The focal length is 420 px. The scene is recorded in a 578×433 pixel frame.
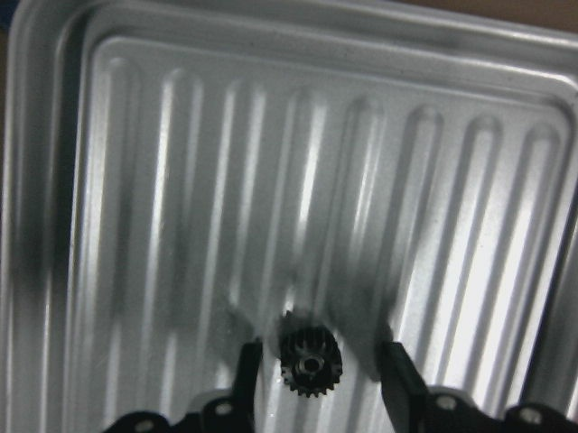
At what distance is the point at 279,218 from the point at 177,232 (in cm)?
3.6

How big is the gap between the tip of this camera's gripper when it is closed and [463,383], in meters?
0.055

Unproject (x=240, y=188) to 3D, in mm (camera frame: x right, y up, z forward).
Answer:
(-17, 10, 145)

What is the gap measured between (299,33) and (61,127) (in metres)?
0.084

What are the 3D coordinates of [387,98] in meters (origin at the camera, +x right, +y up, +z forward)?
(0.032, 0.040, 0.141)

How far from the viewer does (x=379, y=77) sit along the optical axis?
0.140 metres

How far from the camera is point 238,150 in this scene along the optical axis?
0.143 meters

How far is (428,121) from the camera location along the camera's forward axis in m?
0.142

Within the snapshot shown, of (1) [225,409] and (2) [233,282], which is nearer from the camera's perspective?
(1) [225,409]

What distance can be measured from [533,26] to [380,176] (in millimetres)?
64

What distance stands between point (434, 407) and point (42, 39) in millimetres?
156

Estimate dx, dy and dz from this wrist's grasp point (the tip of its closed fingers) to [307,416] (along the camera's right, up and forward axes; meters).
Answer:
(-0.005, -0.019, 0.001)

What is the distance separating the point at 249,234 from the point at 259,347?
4.1 cm

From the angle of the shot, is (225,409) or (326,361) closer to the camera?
(225,409)

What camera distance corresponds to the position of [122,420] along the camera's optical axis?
0.340ft

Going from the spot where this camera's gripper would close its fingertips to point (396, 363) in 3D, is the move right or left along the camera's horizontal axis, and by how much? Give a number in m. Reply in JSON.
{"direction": "right", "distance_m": 0.023}

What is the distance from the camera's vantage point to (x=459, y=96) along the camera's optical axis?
14.1 cm

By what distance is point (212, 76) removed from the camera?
13.8 cm

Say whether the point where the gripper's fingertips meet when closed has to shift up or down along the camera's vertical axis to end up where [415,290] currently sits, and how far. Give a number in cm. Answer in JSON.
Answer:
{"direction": "up", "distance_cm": 3.0}

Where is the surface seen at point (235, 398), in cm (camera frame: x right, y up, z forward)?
(-1.6, -5.1, 11.8)

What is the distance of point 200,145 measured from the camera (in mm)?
142

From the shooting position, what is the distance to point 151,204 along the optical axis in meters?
0.145

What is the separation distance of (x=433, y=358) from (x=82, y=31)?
16.7 cm

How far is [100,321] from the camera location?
0.153m

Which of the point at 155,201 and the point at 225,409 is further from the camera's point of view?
the point at 155,201
